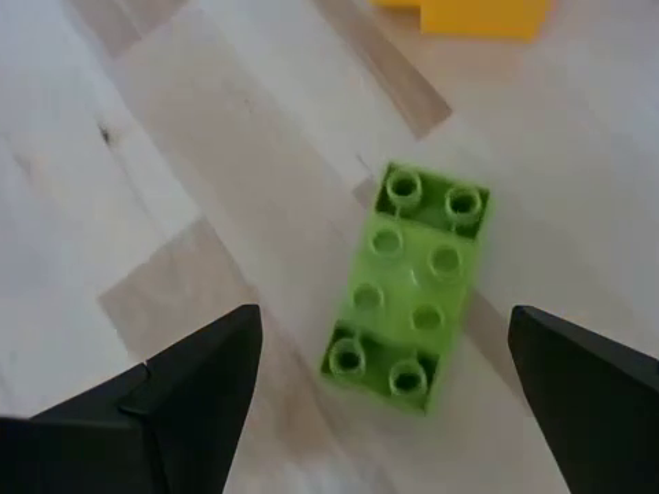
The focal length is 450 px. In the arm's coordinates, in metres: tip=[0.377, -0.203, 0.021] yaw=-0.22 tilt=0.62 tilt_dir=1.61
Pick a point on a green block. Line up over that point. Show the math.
Green block: at (408, 286)
Going straight down, the gripper lands at: (394, 331)
Error right in the image ≈ 0.003 m
Error up in the image ≈ 0.012 m
Image right, in the arm's axes = (cos(yaw), sin(yaw)) = (cos(-0.22), sin(-0.22)) = (0.976, -0.218)
Image up, in the arm's axes = (-sin(yaw), cos(yaw)) = (0.218, 0.976)
Move = error right × image right + error up × image up = 0.003 × (0.976, -0.218) + 0.012 × (0.218, 0.976) = (0.006, 0.011) m
New position = tip + move = (0.377, -0.203) + (0.006, 0.011) = (0.383, -0.192) m
Length of the move = √(0.006² + 0.011²) = 0.013 m
Lined up to begin with (within 0.02 m)? 0.013 < 0.02, so yes
